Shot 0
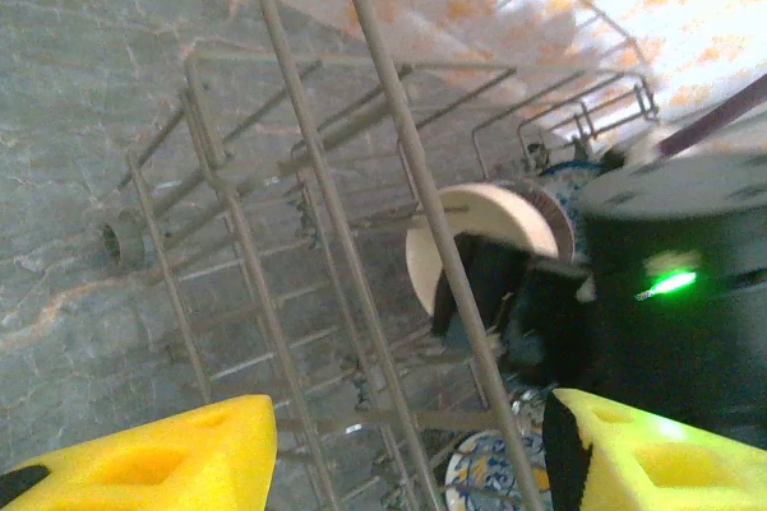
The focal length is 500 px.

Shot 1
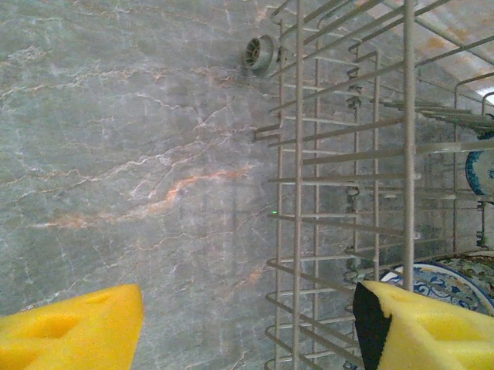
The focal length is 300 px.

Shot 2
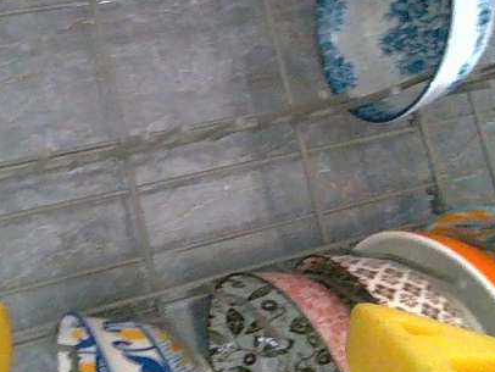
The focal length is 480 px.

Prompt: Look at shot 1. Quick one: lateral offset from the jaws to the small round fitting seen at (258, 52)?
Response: The lateral shift required before the jaws line up with the small round fitting seen at (258, 52) is 0.9cm to the right.

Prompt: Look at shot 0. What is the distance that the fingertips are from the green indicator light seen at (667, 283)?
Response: The distance separating the green indicator light seen at (667, 283) from the fingertips is 6.6cm.

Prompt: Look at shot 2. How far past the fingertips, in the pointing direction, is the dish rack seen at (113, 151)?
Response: The along-axis distance from the fingertips to the dish rack seen at (113, 151) works out to 20.9cm.

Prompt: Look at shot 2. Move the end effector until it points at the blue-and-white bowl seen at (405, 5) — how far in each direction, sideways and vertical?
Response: Depth aside, aligning with the blue-and-white bowl seen at (405, 5) needs a move of 13.5cm to the right and 2.5cm up.

